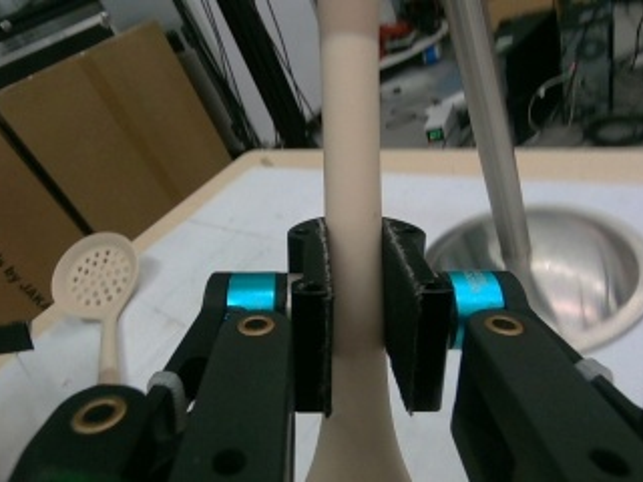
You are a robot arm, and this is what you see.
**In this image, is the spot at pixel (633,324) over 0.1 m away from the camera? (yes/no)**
Yes.

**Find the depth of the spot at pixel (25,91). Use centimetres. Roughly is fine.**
I'd say 159 cm.

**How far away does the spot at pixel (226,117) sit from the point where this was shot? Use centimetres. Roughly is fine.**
It's 209 cm away.

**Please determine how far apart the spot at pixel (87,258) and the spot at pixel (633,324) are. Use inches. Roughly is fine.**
approx 20 in

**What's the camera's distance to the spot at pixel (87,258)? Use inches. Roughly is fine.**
20 in, roughly.

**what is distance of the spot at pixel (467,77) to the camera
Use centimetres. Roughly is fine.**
Estimated at 22 cm.

